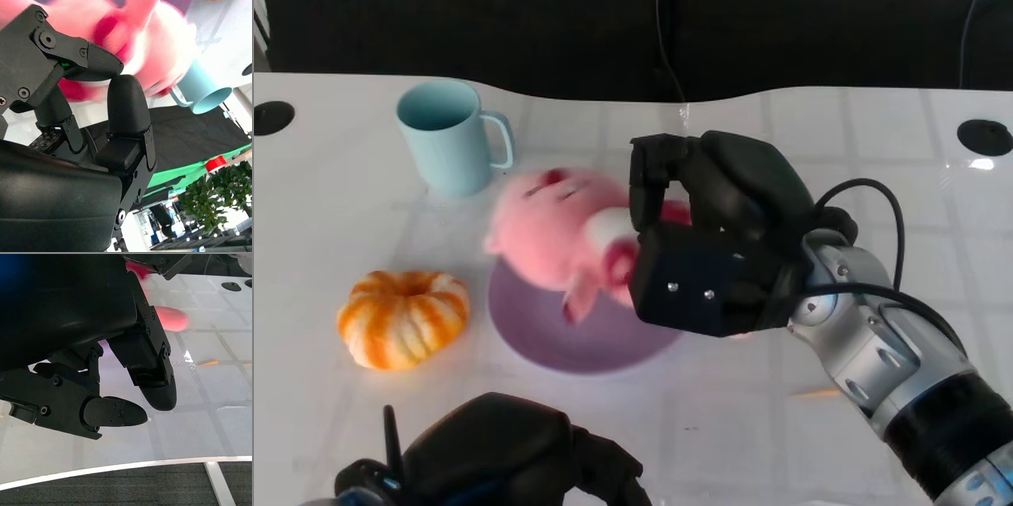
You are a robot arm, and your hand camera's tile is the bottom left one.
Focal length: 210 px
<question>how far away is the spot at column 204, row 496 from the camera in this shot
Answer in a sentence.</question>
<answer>The distance from the camera to the spot at column 204, row 496 is 35 in.</answer>
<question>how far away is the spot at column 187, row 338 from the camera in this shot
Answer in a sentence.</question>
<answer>The distance from the camera to the spot at column 187, row 338 is 16 in.</answer>
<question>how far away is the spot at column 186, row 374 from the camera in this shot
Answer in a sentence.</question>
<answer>The distance from the camera to the spot at column 186, row 374 is 13 in.</answer>
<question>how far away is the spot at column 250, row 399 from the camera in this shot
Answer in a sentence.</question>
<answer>The distance from the camera to the spot at column 250, row 399 is 12 in.</answer>
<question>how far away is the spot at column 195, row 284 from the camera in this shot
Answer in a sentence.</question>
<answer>The distance from the camera to the spot at column 195, row 284 is 23 in.</answer>
